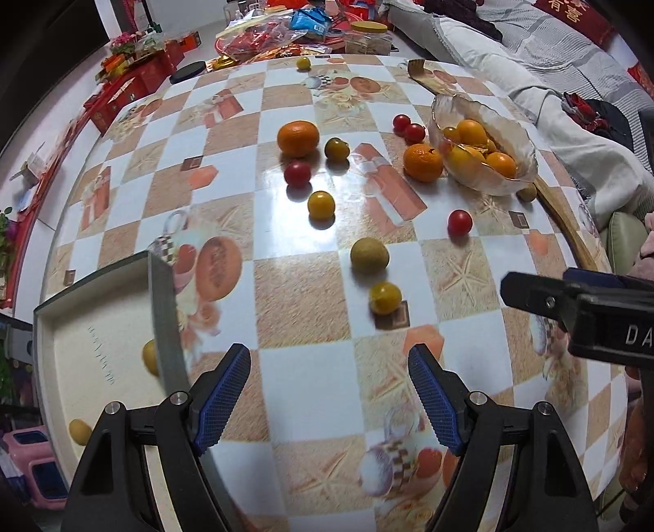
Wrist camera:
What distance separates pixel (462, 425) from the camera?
62 millimeters from the camera.
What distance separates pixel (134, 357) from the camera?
152 millimeters from the camera.
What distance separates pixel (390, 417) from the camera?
148 millimeters from the camera.
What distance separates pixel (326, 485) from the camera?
131 millimeters from the camera.
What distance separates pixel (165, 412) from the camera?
62 millimeters from the camera.
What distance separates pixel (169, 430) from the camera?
55 millimeters from the camera.
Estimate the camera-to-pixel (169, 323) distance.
It's about 155 millimeters away.
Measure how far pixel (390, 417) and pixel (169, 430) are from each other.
That's roughly 137 millimeters.
